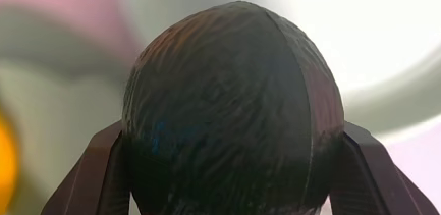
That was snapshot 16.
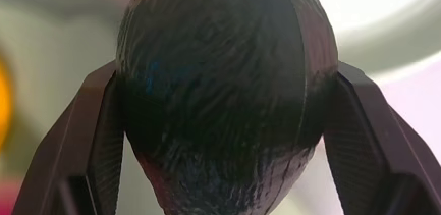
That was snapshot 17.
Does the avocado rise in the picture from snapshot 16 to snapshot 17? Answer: Yes
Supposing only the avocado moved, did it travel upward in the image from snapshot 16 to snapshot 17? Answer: Yes
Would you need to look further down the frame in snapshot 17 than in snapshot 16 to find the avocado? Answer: No
